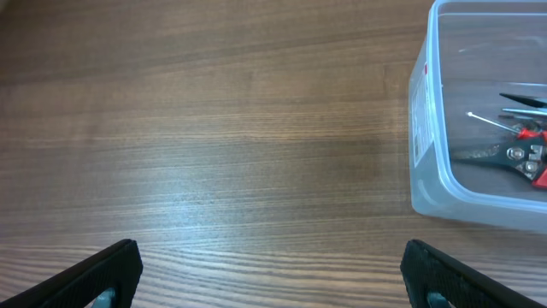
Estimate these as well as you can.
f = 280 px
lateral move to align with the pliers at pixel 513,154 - right by 23.8 cm
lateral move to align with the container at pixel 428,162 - right by 12.1 cm
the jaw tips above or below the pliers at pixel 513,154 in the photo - below
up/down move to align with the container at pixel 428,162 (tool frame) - down by 2.8 cm
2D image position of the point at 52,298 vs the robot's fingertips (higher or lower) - lower
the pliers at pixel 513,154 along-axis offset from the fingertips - 17.5 cm
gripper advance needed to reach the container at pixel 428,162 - 12.0 cm
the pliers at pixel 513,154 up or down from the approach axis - down
